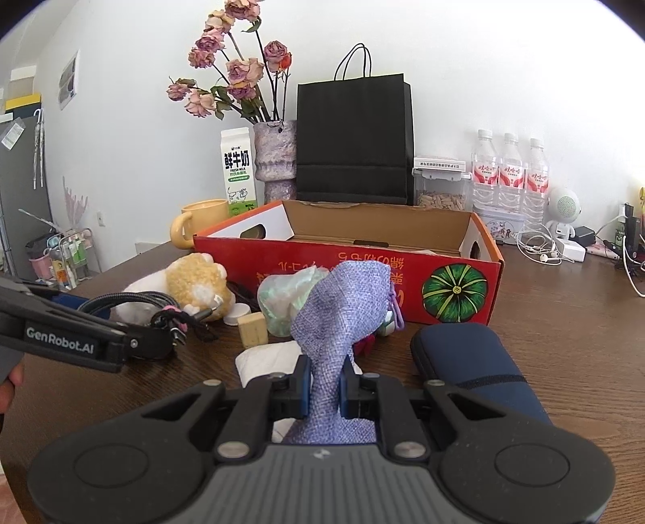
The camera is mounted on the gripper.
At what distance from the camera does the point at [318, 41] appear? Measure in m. It's roughly 0.573 meters from the lens.
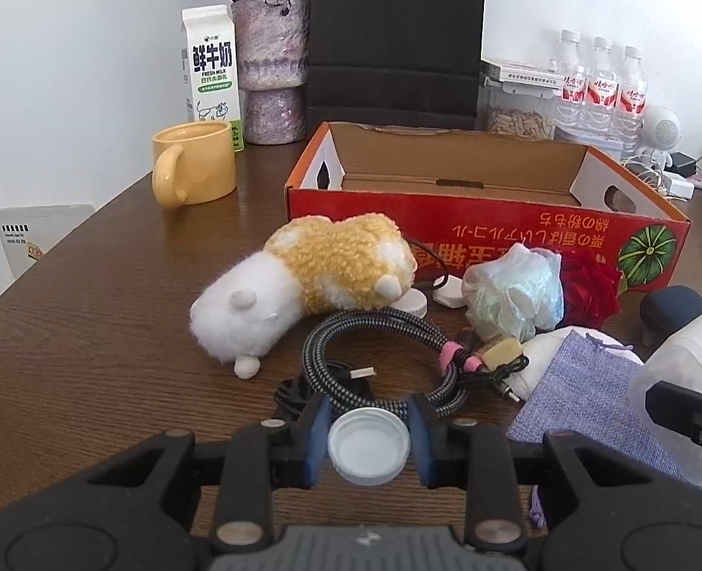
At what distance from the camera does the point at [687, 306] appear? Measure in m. It's roughly 0.245 meters from the lens.
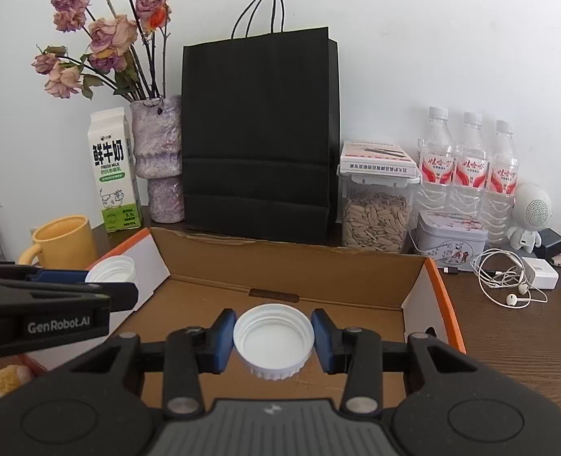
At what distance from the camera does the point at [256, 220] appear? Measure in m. It's roughly 0.487 meters from the lens.
